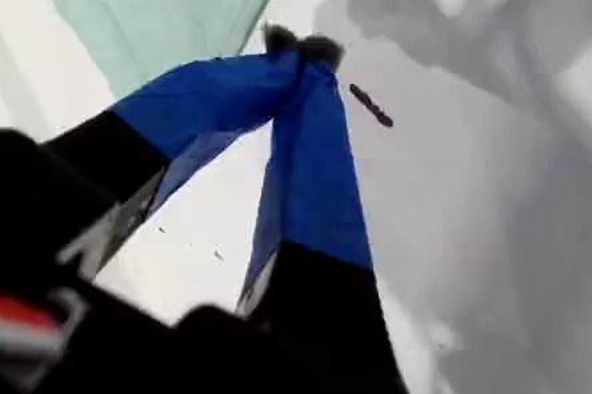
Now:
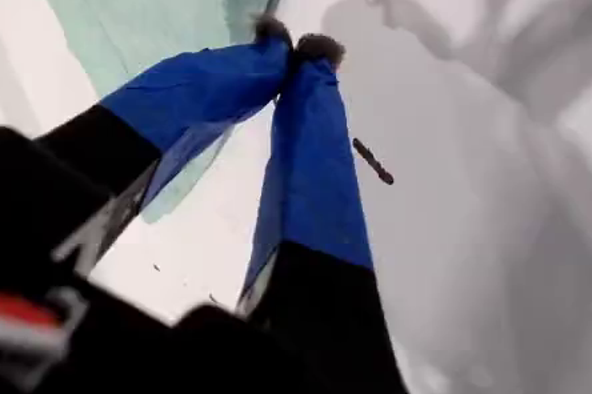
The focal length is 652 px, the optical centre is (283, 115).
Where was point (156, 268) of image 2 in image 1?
[162, 230]
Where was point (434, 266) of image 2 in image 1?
[434, 217]
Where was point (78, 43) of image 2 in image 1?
[66, 12]
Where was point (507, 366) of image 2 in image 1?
[511, 313]
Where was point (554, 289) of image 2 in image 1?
[556, 233]
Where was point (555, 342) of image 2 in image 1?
[559, 287]
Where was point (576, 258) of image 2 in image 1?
[578, 200]
